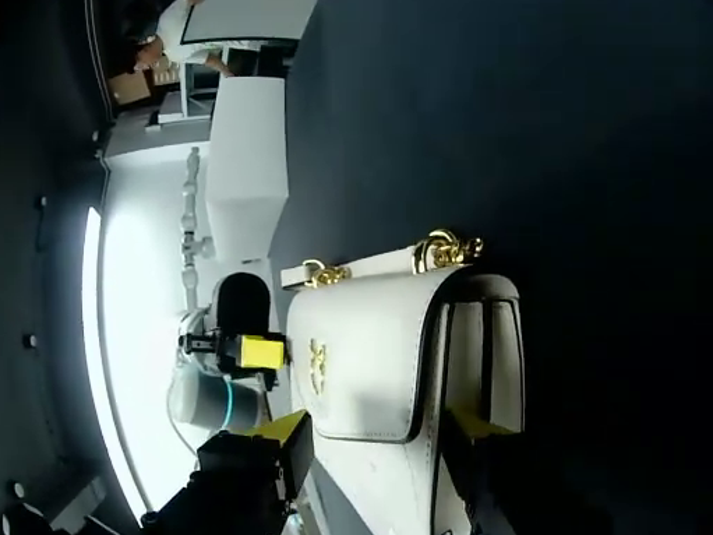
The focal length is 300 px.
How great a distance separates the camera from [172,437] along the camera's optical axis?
2.00 m

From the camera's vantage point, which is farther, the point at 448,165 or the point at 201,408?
the point at 201,408

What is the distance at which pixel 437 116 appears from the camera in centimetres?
14.2

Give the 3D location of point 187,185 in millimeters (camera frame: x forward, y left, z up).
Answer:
(1999, 1326, 679)

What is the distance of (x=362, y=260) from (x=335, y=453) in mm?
143

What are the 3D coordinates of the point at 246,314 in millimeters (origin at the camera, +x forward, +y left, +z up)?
(331, 131, -53)

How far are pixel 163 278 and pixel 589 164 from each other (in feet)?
9.88

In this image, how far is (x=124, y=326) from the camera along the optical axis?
212.1cm

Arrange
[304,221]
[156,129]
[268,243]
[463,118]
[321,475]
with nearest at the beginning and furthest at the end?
[463,118]
[304,221]
[321,475]
[268,243]
[156,129]

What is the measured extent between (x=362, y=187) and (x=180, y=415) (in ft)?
1.49

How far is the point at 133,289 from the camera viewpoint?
2245 millimetres

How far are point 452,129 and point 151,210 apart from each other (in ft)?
10.73

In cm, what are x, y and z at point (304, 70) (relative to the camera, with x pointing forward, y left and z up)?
(40.4, 8.9, 32.6)

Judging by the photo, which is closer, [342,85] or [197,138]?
[342,85]

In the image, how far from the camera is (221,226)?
0.54 m

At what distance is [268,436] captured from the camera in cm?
8.2

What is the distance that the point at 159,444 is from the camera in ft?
6.30

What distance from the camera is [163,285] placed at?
2379 millimetres

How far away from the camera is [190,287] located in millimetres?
1850

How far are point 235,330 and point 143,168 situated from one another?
11.265 ft

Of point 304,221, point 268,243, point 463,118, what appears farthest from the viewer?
point 268,243

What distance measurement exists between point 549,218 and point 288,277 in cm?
22.9
